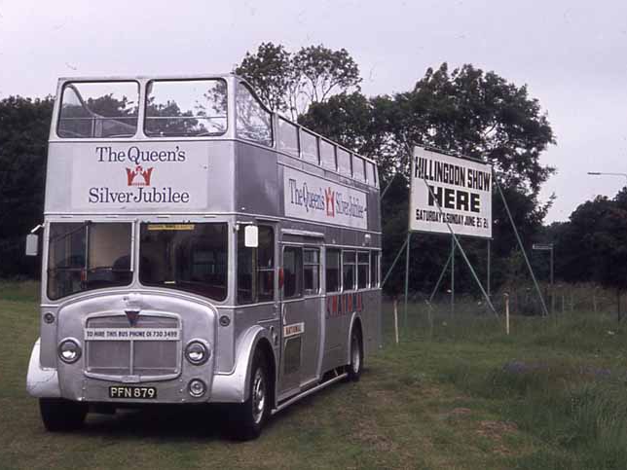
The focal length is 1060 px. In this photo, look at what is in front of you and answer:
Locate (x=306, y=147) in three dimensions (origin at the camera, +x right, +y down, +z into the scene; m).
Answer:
(-0.11, -1.29, 15.59)

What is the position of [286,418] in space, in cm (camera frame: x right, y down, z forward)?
(-35, 243, 1401)

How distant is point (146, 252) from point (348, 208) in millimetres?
6975

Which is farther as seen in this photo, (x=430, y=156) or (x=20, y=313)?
(x=20, y=313)

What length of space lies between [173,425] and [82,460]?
8.42 ft

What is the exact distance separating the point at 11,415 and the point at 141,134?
4.38m

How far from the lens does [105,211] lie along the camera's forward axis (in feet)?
38.5

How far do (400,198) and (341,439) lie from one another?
38.8 m

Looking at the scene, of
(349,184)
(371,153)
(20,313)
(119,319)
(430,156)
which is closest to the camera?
(119,319)

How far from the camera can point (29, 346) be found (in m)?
24.9

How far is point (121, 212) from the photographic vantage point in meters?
11.7

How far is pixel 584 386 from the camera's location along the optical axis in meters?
13.5

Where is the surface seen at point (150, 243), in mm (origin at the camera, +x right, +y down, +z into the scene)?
(-1789, 96, 11620)

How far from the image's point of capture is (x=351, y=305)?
59.8ft

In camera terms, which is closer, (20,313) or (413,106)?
(20,313)

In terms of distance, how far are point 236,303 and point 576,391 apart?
4.70 metres

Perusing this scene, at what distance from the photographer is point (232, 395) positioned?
1121 cm

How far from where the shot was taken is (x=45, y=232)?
11.8 m

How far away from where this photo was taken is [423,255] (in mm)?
39844

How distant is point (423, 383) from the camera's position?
699 inches

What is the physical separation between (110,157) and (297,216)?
3.37m

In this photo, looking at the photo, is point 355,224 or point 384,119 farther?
point 384,119

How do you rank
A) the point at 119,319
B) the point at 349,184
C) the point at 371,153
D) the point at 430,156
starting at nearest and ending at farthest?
the point at 119,319 < the point at 349,184 < the point at 430,156 < the point at 371,153
